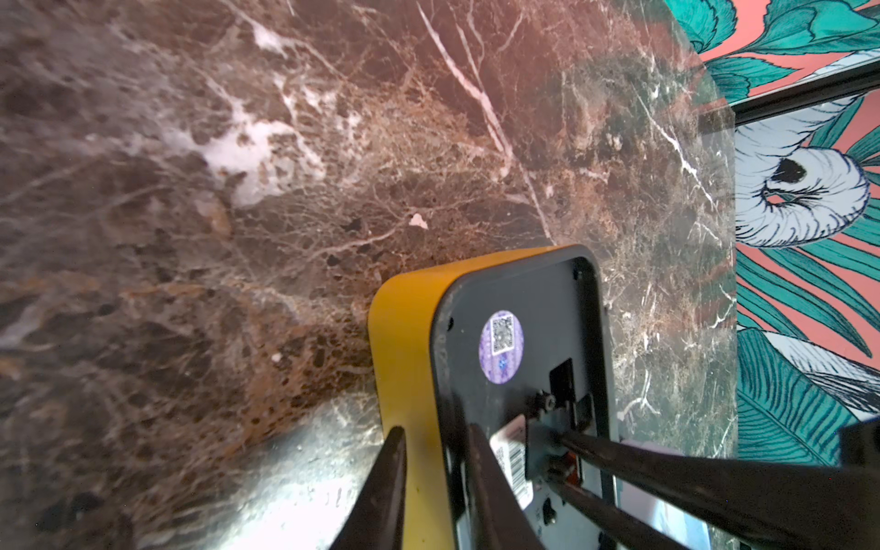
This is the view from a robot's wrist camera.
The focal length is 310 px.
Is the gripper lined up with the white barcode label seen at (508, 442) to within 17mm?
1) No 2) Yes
1)
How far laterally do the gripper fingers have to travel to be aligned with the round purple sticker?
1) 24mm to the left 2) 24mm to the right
2)
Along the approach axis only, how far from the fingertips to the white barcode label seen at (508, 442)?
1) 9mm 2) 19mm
1)
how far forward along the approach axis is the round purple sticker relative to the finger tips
23mm
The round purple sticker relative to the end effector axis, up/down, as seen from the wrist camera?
19mm up
